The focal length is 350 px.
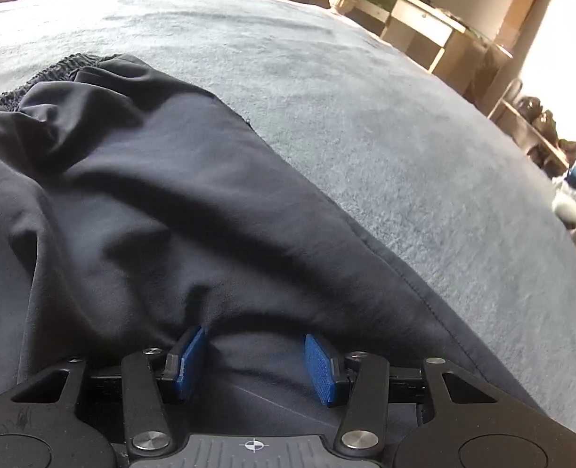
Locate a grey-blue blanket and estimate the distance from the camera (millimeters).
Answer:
(349, 110), 366 millimeters

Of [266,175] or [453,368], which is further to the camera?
[266,175]

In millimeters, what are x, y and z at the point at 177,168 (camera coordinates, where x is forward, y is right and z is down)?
(167, -55, -33)

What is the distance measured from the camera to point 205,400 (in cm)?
11.7

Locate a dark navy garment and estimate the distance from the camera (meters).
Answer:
[113,190], 0.153 meters

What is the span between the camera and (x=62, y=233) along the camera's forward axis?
127mm

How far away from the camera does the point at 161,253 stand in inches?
5.72

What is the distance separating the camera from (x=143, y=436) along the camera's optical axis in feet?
0.187

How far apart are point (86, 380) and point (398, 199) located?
0.844 feet

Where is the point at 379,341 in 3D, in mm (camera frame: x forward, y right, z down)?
(149, 42, 48)

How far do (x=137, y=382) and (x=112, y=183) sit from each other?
0.360 ft

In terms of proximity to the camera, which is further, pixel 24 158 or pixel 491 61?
pixel 491 61

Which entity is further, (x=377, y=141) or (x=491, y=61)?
(x=491, y=61)

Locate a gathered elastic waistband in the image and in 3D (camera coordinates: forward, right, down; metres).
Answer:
[16,97], at (0.168, -0.180, -0.096)

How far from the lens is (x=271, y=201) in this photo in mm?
167

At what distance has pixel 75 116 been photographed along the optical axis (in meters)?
0.164

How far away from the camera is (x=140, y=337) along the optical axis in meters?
0.116

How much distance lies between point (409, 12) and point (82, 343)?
155.6cm

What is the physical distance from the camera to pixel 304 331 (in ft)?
0.481

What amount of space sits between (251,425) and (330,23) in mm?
820
